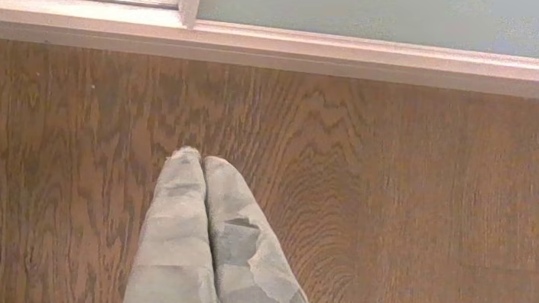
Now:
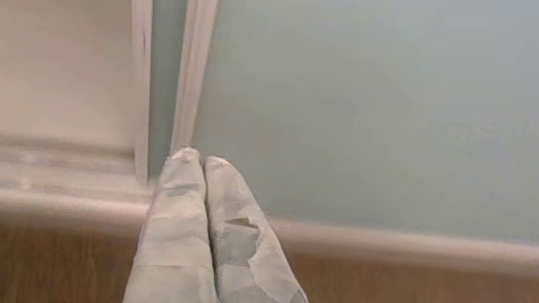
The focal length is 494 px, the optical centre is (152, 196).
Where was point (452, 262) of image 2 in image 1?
[517, 89]
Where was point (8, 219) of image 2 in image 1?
out of view
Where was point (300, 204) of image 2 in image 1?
[354, 10]
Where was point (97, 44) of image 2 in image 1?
out of view
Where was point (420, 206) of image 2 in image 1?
[511, 14]
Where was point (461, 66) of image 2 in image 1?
out of view
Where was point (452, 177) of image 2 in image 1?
out of view
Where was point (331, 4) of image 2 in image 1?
out of view
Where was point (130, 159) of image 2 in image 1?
out of view
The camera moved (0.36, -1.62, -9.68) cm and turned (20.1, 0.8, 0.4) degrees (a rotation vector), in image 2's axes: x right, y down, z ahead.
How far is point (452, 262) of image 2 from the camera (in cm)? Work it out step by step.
Same point in image 1: (517, 89)
Lens distortion: too large to triangulate
Depth: about 70.8 cm
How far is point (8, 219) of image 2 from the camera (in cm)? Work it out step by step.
Same point in image 1: out of view, so can't triangulate
Depth: about 70.9 cm
